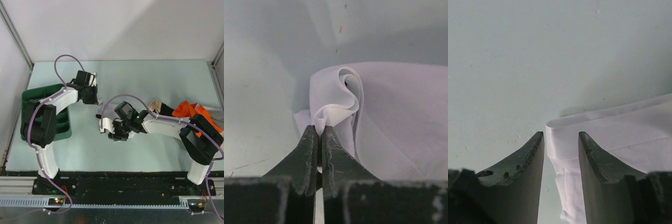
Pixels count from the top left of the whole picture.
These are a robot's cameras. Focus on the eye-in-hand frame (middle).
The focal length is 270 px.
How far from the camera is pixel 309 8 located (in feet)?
0.549

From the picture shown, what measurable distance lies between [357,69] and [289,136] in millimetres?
69

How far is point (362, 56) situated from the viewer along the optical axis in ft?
0.624

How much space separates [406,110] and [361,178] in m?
0.136

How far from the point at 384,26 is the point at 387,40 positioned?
0.034ft

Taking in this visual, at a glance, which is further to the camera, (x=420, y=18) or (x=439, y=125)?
(x=439, y=125)

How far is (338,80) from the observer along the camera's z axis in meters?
0.172

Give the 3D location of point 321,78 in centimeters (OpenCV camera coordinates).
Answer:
(-1.0, -2.3, 17.9)

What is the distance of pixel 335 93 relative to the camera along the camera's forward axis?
6.73 inches

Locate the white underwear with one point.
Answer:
[443, 117]

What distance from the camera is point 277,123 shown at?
0.613 feet

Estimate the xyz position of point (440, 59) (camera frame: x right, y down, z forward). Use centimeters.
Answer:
(8.3, -4.2, 21.2)

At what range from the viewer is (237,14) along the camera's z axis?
0.155m

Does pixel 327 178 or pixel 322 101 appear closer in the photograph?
pixel 327 178

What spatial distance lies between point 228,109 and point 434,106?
0.502 feet

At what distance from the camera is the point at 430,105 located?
20.9 cm

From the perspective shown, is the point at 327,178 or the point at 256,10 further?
the point at 256,10

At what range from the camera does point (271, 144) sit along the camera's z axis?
0.190m
